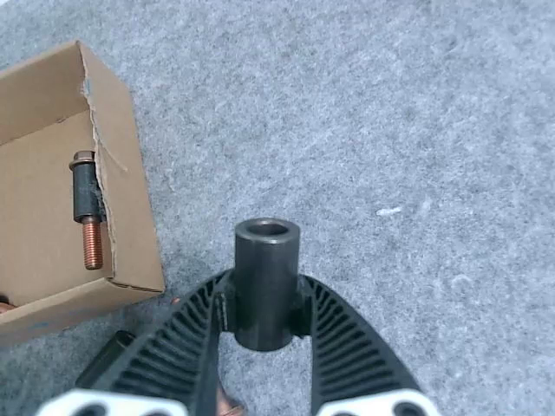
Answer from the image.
* **the surface at (x=69, y=81) to the surface at (x=270, y=145) straight line:** 138 mm
* **the surface at (x=16, y=113) camera distance:** 265 mm
* **the surface at (x=463, y=227) vs the surface at (x=69, y=81) farther:** The surface at (x=69, y=81)
* **the surface at (x=390, y=248) depth from viewpoint:** 206 mm
* **camera range to the surface at (x=270, y=145):** 238 mm
* **the surface at (x=390, y=248) to the surface at (x=463, y=227) dist:** 38 mm
* **lens-to-surface at (x=375, y=310) distance:** 199 mm
